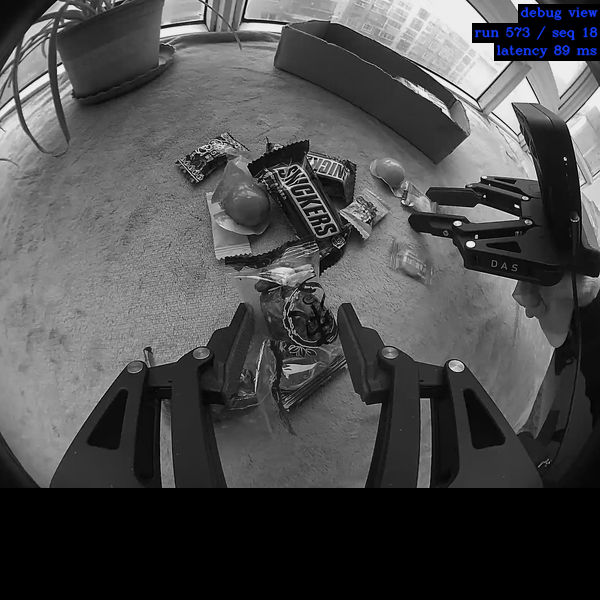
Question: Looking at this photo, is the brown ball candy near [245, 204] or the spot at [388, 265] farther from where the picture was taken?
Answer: spot at [388, 265]

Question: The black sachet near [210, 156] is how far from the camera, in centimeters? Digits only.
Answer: 14.5

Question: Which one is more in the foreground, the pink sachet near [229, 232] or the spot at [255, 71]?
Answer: pink sachet near [229, 232]

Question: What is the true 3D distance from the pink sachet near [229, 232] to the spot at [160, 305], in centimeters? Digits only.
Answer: 6.1

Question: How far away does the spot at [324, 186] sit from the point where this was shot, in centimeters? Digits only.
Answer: 15.8

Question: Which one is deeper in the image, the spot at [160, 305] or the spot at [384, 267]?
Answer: spot at [384, 267]

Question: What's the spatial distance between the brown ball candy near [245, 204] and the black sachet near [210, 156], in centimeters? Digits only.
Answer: 5.2

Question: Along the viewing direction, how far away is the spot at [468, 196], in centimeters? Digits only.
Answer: 16.4

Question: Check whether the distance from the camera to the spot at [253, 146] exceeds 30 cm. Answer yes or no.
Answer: No.

